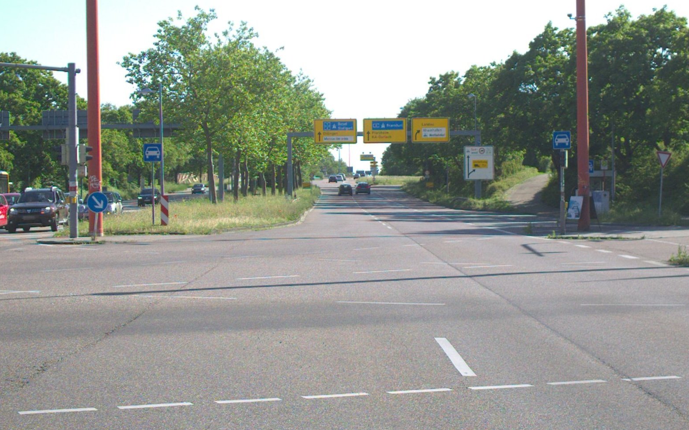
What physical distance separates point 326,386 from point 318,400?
0.79m

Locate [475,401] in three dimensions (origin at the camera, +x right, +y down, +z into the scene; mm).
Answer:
(976, 1387, 11319)

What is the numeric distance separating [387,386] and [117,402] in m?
2.22

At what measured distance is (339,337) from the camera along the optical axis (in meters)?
15.7

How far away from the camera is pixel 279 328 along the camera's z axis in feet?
54.6

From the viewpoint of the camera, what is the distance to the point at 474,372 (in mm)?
12963

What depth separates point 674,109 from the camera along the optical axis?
73.7 m

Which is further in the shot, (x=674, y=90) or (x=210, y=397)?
(x=674, y=90)

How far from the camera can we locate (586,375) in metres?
12.8

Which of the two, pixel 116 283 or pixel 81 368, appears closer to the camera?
pixel 81 368

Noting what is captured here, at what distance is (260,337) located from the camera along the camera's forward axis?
15.6 meters

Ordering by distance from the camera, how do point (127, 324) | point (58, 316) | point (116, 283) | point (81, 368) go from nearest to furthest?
point (81, 368) < point (127, 324) < point (58, 316) < point (116, 283)

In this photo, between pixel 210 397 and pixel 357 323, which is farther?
pixel 357 323

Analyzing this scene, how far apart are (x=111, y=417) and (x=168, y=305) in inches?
362

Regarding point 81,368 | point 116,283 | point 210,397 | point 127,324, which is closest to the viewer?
point 210,397

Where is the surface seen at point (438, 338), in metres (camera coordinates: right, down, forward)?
(0.97, 1.27, 15.70)

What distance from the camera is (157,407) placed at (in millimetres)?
10875

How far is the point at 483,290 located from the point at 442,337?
22.7ft

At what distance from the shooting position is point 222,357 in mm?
13876

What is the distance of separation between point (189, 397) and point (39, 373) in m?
2.05

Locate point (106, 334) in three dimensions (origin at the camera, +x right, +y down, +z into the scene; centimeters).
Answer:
(-254, 126, 1605)

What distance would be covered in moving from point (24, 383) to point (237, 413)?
253 cm

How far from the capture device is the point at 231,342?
1509 centimetres
